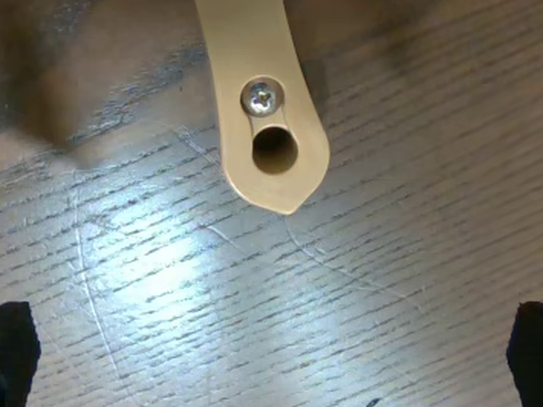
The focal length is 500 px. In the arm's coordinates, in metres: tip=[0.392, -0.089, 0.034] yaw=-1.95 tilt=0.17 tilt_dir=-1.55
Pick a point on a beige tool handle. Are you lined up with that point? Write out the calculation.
Beige tool handle: pixel (276, 143)
Going straight down, the gripper lands at: (243, 230)
Error right in the image ≈ 0.007 m
Error up in the image ≈ 0.029 m
Image right, in the arm's axes = (cos(yaw), sin(yaw)) = (cos(-1.95), sin(-1.95)) = (-0.370, -0.929)
Image up, in the arm's axes = (-sin(yaw), cos(yaw)) = (0.929, -0.370)
Move = error right · image right + error up · image up = 0.007 · (-0.370, -0.929) + 0.029 · (0.929, -0.370) = (0.024, -0.017) m
Target = tip + move = (0.392, -0.089) + (0.024, -0.017) = (0.416, -0.106) m
Distance to move = √(0.024² + (-0.017)²) = 0.029 m
Lined up (within 0.02 m)? 0.029 ≥ 0.02, so no
